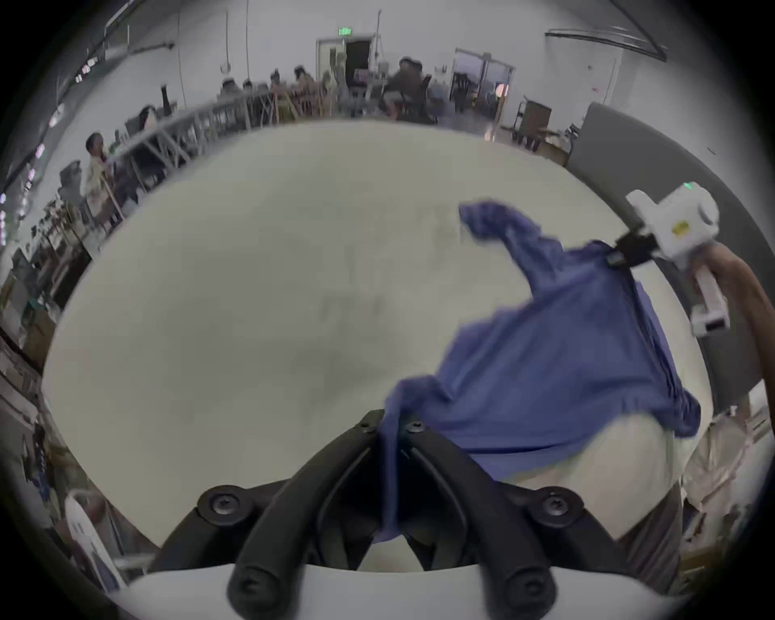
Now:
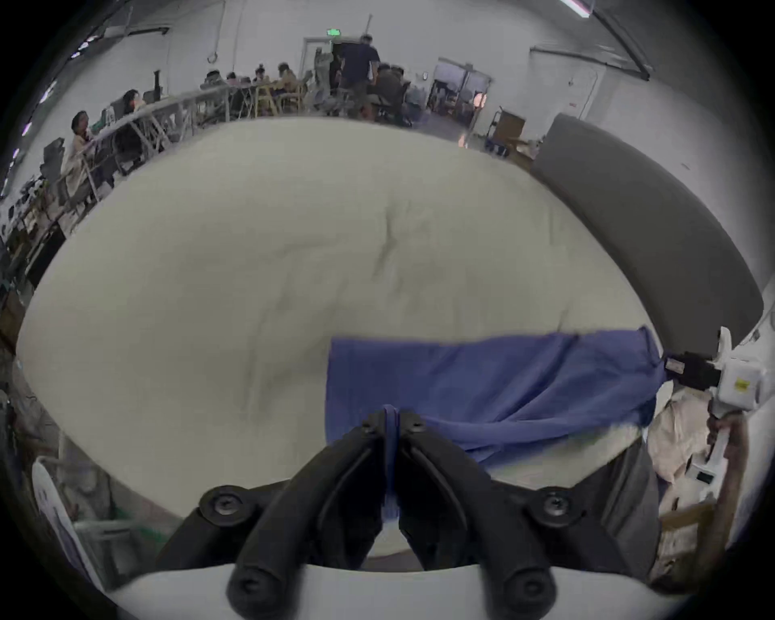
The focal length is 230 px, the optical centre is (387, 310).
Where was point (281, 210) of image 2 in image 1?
[309, 248]
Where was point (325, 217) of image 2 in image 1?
[363, 257]
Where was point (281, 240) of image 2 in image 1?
[312, 294]
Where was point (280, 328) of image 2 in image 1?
[323, 424]
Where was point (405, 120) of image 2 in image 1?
[430, 117]
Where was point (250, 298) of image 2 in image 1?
[281, 380]
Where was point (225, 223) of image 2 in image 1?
[243, 267]
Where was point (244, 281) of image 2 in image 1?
[272, 357]
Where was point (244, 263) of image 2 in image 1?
[270, 329]
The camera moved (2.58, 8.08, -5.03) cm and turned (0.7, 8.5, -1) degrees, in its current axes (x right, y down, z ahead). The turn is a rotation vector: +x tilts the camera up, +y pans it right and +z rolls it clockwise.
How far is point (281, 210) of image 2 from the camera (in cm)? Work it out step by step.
Same point in image 1: (309, 248)
Lens distortion: too large to triangulate
Depth by eye ≈ 33.3 cm
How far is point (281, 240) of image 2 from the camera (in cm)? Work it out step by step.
Same point in image 1: (312, 294)
Lens distortion: too large to triangulate
Depth by eye ≈ 29.1 cm
